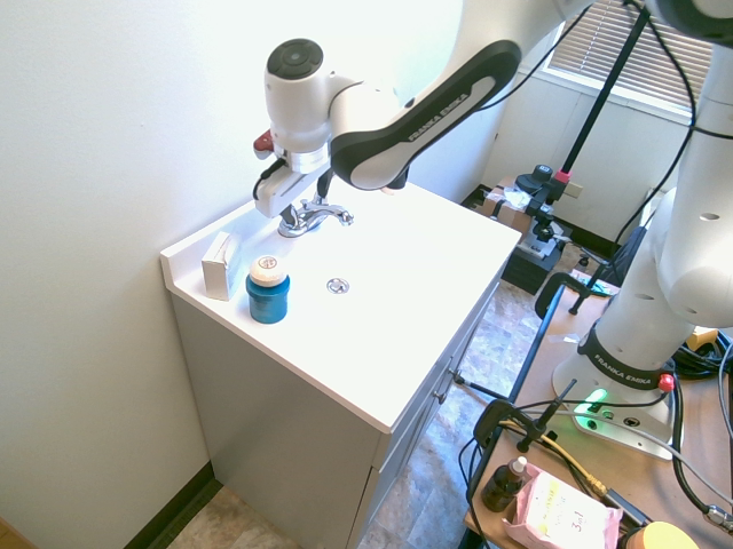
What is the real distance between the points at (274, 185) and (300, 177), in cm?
6.3
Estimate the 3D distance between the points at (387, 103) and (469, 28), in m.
0.138
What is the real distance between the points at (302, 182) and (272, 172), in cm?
7.8
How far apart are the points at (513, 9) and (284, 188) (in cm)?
39.2
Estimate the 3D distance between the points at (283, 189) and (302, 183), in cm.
4.7
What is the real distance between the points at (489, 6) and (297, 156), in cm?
31.2
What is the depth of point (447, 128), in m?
0.540
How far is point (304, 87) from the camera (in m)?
0.549
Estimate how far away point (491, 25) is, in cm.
46.6
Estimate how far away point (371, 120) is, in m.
0.558
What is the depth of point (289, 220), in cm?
81.2
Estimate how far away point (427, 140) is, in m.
0.549
